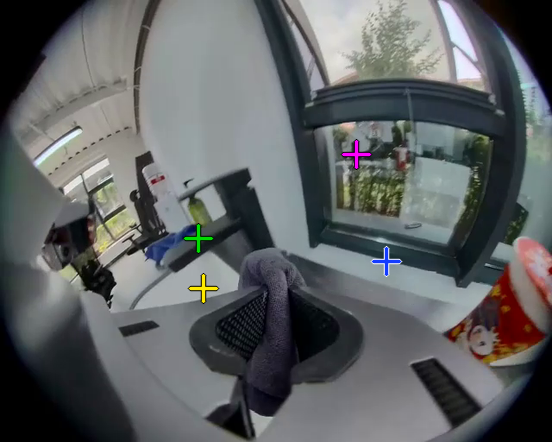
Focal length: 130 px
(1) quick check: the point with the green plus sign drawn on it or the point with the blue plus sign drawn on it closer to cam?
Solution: The point with the green plus sign drawn on it is nearer.
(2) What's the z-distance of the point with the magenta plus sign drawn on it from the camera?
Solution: Depth: 18.7in.
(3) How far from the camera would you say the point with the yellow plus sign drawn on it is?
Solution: Around 9.4in.
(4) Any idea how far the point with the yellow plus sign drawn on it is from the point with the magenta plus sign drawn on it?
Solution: Approximately 27.7in.
